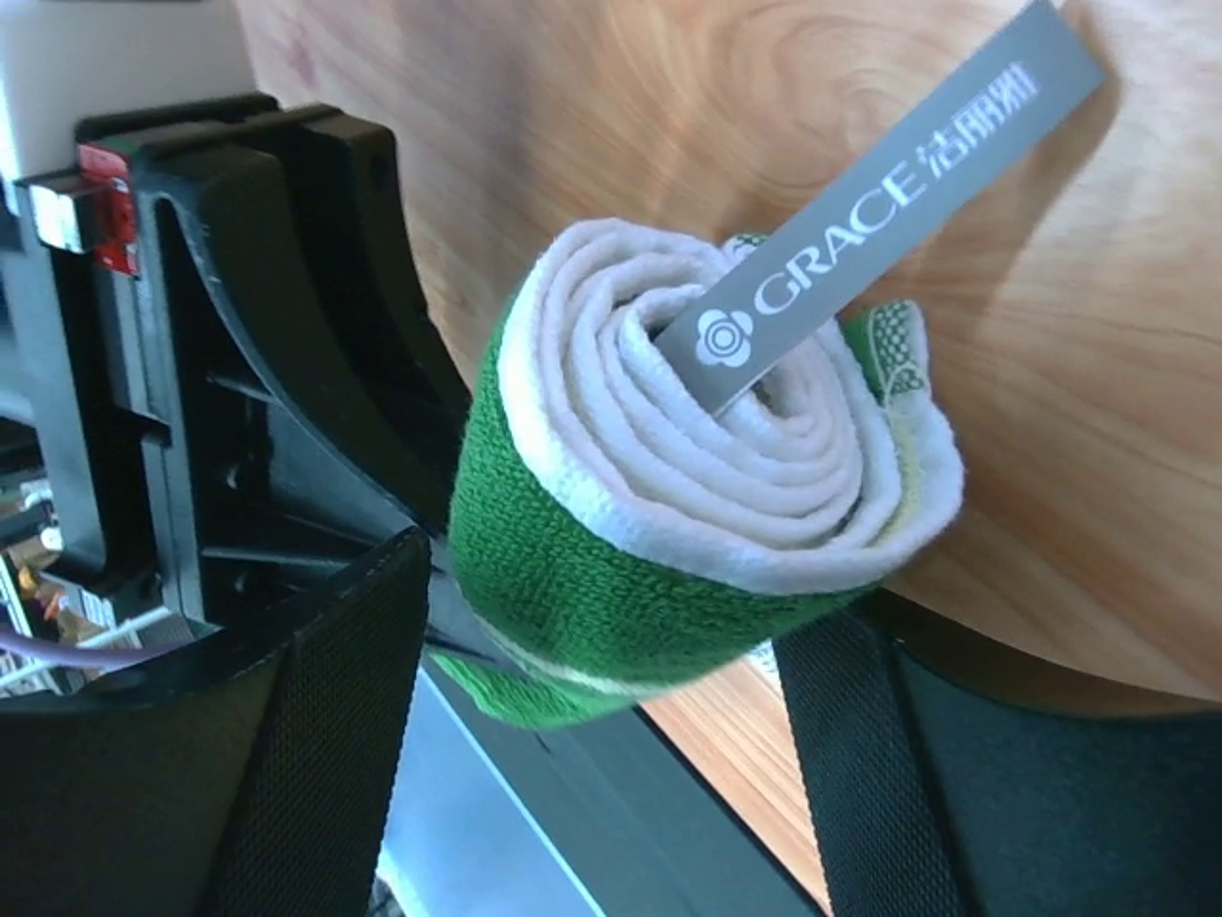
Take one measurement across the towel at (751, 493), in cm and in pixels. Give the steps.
Real span ≈ 6.5 cm
Opposite edges: (460, 461), (953, 516)
Span in pixels = √((953 - 460)² + (516 - 461)²) = 496 px
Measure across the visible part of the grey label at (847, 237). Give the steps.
Real span ≈ 5.8 cm
Opposite edges: (684, 382), (1074, 37)
Span in pixels = √((1074 - 684)² + (382 - 37)²) = 521 px
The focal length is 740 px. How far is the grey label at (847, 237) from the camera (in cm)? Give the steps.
Depth = focal length · real span / span in pixels = 740 · 5.8 / 521 = 8.2 cm
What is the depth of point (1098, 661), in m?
0.107
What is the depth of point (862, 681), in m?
0.096
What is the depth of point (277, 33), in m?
0.241
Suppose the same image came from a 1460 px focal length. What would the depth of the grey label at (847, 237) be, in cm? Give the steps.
Depth = focal length · real span / span in pixels = 1460 · 5.8 / 521 = 16.3 cm
